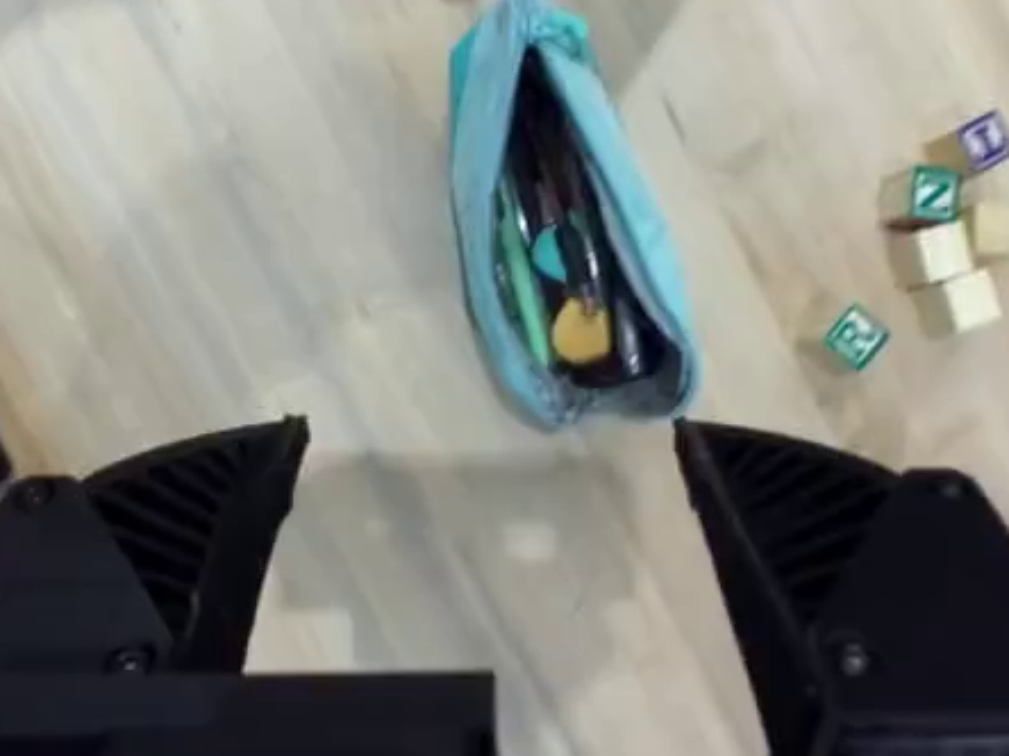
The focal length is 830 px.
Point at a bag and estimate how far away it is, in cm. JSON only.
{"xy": [523, 42], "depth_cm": 39.3}
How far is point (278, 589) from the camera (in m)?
0.447
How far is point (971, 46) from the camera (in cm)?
51.0
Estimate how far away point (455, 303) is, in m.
0.463
